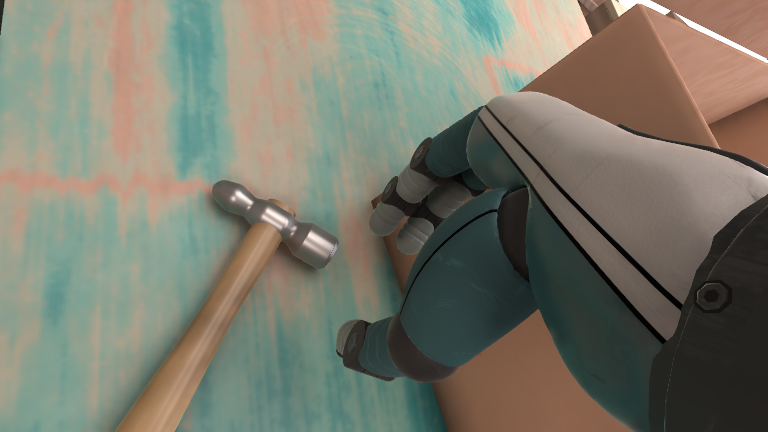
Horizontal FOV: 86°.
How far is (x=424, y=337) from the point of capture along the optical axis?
4.07 inches

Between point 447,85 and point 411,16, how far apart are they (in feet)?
0.356

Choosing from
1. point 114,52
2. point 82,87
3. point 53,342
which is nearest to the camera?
point 53,342

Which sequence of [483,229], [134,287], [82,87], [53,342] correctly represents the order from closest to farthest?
1. [483,229]
2. [53,342]
3. [134,287]
4. [82,87]

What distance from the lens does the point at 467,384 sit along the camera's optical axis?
1.092ft

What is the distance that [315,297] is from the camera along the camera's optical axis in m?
0.337

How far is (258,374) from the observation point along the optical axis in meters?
0.292

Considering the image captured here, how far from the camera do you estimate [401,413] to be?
0.341m

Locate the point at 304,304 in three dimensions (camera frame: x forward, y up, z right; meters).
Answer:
(0.330, -0.071, -0.063)

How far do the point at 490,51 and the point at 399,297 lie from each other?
0.450 m

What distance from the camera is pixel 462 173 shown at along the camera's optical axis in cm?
18.2

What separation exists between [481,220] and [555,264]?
0.023 meters

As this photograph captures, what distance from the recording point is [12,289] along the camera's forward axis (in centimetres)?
23.7

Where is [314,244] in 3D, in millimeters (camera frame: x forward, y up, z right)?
(321, -22, -54)

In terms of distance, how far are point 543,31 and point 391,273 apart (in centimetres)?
64.1

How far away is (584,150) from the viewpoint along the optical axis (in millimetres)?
78

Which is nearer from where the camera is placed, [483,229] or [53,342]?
[483,229]

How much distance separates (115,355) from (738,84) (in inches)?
23.32

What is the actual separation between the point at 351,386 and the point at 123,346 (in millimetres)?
162

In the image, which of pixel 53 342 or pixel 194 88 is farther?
pixel 194 88

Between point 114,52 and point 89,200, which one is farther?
point 114,52

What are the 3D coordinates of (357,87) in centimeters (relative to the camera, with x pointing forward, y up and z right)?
(45.3, 14.1, -2.9)

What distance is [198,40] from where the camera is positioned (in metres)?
0.364
